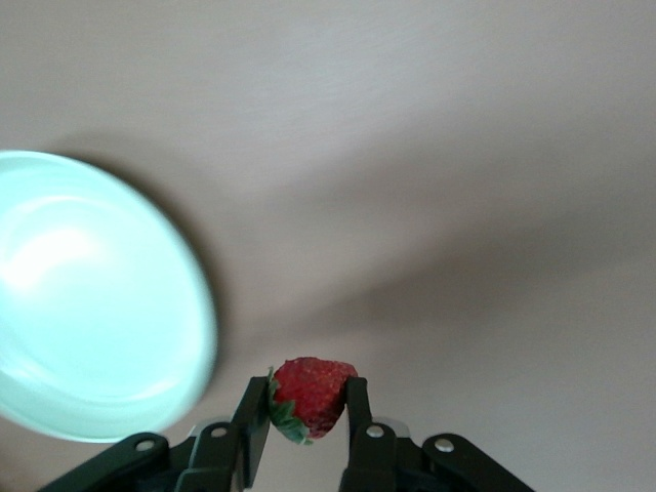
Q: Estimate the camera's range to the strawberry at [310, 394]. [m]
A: Maybe 0.146m.
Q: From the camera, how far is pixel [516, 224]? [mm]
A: I'd estimate 220mm.
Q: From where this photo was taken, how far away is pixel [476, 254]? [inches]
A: Roughly 9.0in from the viewpoint.
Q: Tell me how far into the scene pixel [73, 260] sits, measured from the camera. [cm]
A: 25.9cm from the camera.
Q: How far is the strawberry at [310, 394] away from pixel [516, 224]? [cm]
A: It's about 14.9cm.
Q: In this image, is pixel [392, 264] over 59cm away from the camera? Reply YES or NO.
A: NO.
